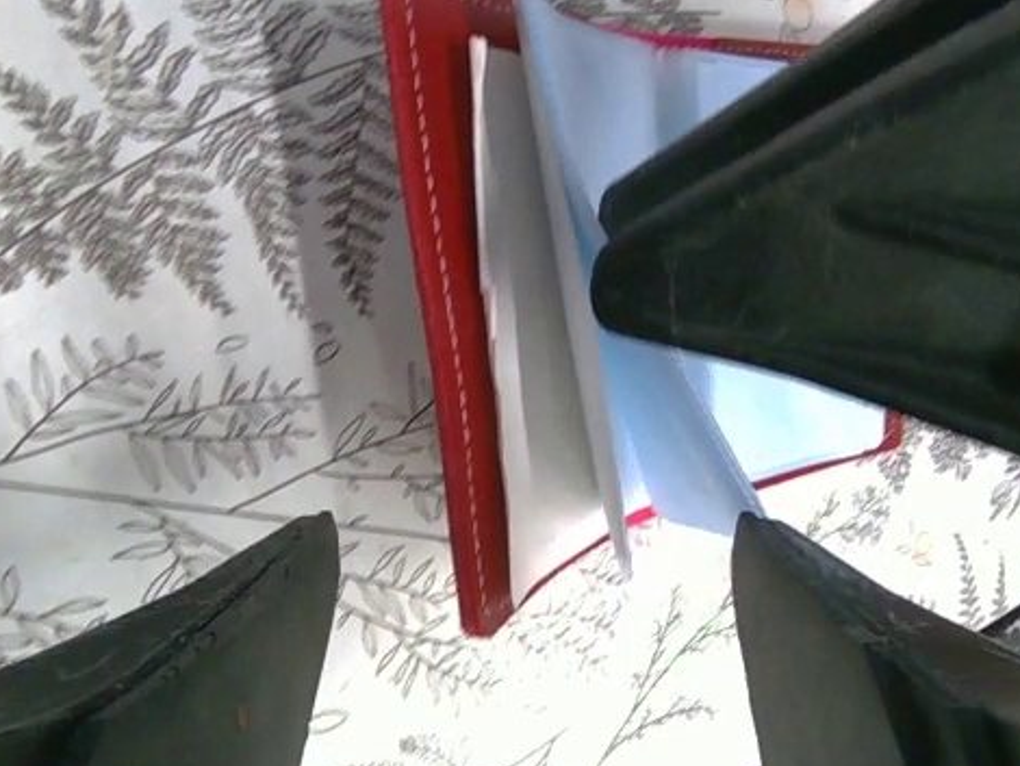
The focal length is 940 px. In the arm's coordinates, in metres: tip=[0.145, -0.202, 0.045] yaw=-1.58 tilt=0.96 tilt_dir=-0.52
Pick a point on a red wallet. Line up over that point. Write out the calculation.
Red wallet: at (441, 9)
Where the gripper would land: (498, 527)
Offset right in the picture: about -0.015 m
Offset up in the picture: about 0.080 m
Picture right, in the arm's axes = (cos(yaw), sin(yaw)) = (cos(-1.58), sin(-1.58)) = (-0.009, -1.000)
Picture up, in the arm's axes = (-sin(yaw), cos(yaw)) = (1.000, -0.009)
Move = offset right * picture right + offset up * picture up = -0.015 * (-0.009, -1.000) + 0.080 * (1.000, -0.009) = (0.080, 0.014) m
New position = tip + move = (0.145, -0.202) + (0.080, 0.014) = (0.225, -0.188) m
Distance to move = sqrt(0.080^2 + 0.014^2) = 0.081 m
Lined up already (within 0.02 m)? 0.081 >= 0.02, so no
